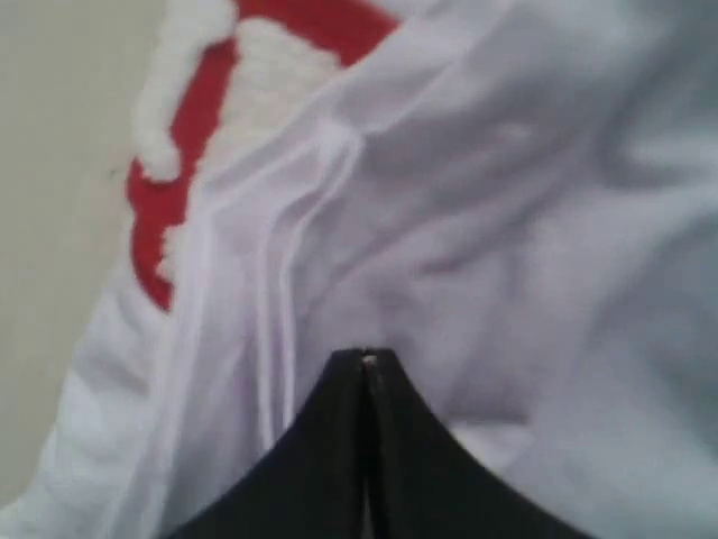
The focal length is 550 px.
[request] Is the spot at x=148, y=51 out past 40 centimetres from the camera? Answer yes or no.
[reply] no
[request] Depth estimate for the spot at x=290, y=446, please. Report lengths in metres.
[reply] approx. 0.080 metres
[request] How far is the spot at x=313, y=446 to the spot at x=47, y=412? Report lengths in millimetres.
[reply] approx. 180 millimetres
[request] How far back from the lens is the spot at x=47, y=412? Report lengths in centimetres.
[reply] approx. 21.5 centimetres
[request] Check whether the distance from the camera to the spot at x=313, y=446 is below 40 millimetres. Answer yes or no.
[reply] no
